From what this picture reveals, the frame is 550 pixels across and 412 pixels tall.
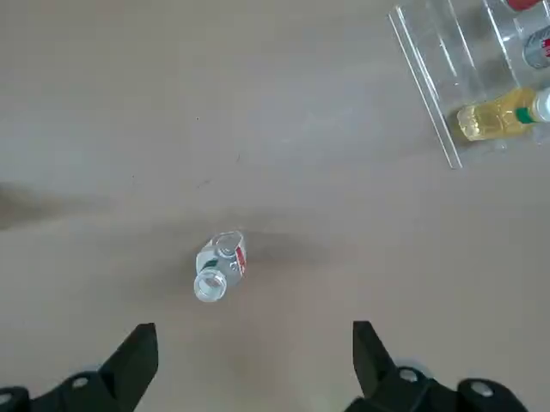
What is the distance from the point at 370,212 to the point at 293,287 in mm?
200

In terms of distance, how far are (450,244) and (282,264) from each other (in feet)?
1.022

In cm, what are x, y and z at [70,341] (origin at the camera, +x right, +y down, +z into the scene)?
(-40.1, 26.1, 64.2)

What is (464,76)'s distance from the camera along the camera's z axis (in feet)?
1.862

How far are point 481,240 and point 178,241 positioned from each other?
557mm

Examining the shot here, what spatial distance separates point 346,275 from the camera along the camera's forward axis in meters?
0.619

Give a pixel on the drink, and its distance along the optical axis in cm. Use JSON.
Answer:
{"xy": [219, 266], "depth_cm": 44.9}

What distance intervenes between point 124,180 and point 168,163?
87 mm

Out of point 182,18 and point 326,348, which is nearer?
point 182,18

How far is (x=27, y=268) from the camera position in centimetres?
62.2

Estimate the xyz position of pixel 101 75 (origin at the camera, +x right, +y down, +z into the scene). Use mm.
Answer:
(-302, -230, 573)

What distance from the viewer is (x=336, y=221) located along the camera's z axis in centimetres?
60.5

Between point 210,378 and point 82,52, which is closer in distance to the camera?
point 82,52

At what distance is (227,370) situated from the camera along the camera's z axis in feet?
2.124

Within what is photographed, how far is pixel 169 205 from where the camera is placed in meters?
0.604

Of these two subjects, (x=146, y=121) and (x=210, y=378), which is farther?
(x=210, y=378)

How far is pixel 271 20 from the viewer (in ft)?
1.833

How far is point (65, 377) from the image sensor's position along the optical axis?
65.1cm
